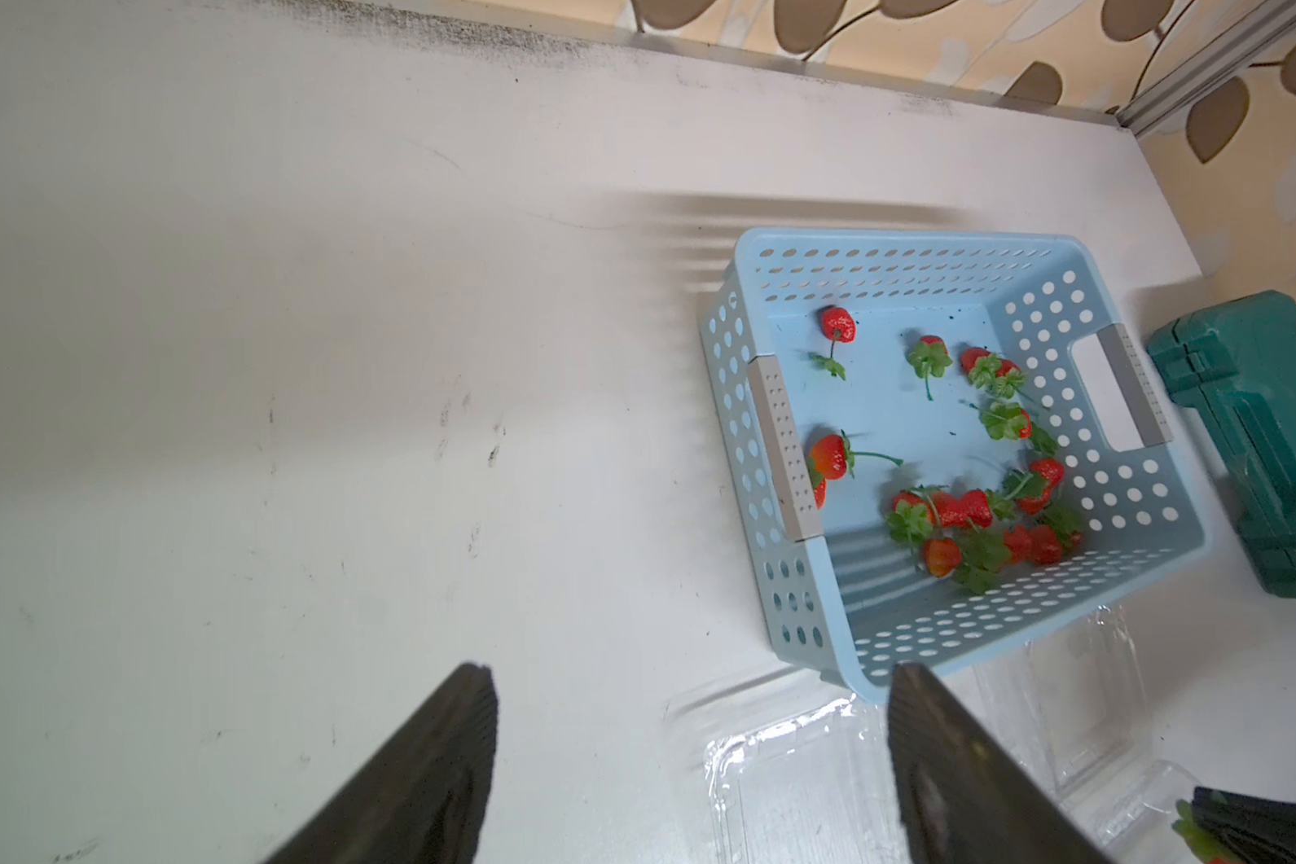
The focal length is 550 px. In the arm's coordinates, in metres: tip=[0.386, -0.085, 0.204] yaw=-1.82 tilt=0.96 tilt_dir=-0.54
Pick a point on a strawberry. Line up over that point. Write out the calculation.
Strawberry: at (942, 554)
Going straight down, the gripper lands at: (538, 662)
Error right in the image ≈ 0.239 m
Error up in the image ≈ 0.055 m
Image right, in the arm's axes = (cos(yaw), sin(yaw)) = (cos(-1.82), sin(-1.82)) = (-0.247, -0.969)
Image up, in the arm's axes = (-sin(yaw), cos(yaw)) = (0.969, -0.247)
Move = error right · image right + error up · image up = 0.239 · (-0.247, -0.969) + 0.055 · (0.969, -0.247) = (-0.006, -0.245) m
Target = tip + move = (0.386, -0.085) + (-0.006, -0.245) = (0.380, -0.330) m
Distance to move = √((-0.006)² + (-0.245)²) = 0.245 m
Lined up to begin with (within 0.02 m)? 0.245 ≥ 0.02, so no
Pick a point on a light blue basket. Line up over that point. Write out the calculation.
Light blue basket: at (1008, 293)
Going straight down, the gripper lands at: (538, 662)
Error right in the image ≈ 0.331 m
Error up in the image ≈ 0.244 m
Image right, in the arm's axes = (cos(yaw), sin(yaw)) = (cos(-1.82), sin(-1.82)) = (-0.247, -0.969)
Image up, in the arm's axes = (-sin(yaw), cos(yaw)) = (0.969, -0.247)
Move = error right · image right + error up · image up = 0.331 · (-0.247, -0.969) + 0.244 · (0.969, -0.247) = (0.155, -0.381) m
Target = tip + move = (0.386, -0.085) + (0.155, -0.381) = (0.541, -0.466) m
Distance to move = √(0.155² + (-0.381)²) = 0.411 m
Lined up to begin with (within 0.02 m)? 0.411 ≥ 0.02, so no
